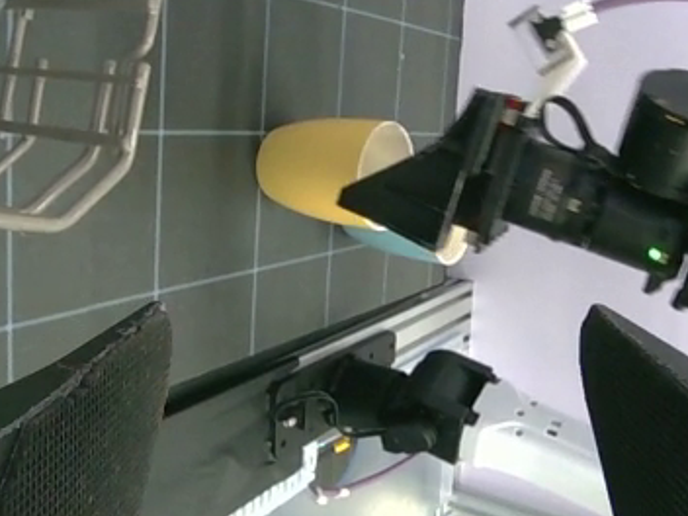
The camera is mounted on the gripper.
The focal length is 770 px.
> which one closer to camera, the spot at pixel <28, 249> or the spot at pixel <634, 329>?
the spot at pixel <634, 329>
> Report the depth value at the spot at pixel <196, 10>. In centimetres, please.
around 51.9 centimetres
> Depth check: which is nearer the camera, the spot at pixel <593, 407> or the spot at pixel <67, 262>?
the spot at pixel <593, 407>
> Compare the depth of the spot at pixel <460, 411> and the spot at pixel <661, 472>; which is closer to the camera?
the spot at pixel <661, 472>
